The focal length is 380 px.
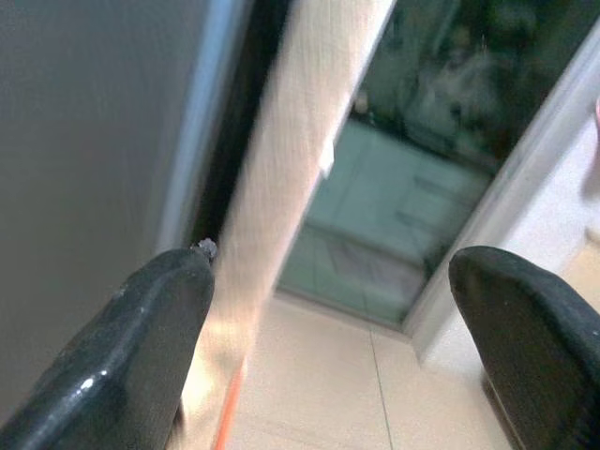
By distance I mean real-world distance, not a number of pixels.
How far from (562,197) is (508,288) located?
44.88 inches

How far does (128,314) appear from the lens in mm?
61

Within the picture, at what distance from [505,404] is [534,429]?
1.1cm

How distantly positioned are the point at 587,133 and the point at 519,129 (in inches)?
6.17

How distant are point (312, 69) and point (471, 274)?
6.5 cm

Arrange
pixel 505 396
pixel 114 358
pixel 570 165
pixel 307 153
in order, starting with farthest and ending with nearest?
pixel 570 165 → pixel 307 153 → pixel 505 396 → pixel 114 358

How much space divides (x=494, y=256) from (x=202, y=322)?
0.071 metres

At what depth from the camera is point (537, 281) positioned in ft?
0.228

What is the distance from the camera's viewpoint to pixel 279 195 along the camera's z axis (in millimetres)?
110

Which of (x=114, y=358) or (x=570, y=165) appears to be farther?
(x=570, y=165)

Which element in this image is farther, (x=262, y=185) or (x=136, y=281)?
(x=262, y=185)

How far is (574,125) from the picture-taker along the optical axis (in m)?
0.967

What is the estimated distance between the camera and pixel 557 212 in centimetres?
102.9

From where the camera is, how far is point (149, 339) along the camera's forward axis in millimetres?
61

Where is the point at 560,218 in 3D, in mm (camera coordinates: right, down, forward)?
(688, -26, 1036)

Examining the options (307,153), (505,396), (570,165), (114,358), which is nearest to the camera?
(114,358)

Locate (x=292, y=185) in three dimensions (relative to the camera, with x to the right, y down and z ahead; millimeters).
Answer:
(-5, -12, 109)

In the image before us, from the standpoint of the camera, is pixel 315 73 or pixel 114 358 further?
pixel 315 73

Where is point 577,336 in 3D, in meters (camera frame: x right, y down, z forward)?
(0.042, 0.017, 0.059)

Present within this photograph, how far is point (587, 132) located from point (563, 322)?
3.726 feet

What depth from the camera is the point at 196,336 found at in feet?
0.282

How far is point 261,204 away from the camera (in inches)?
4.41

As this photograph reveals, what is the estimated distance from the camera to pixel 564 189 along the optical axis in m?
1.004
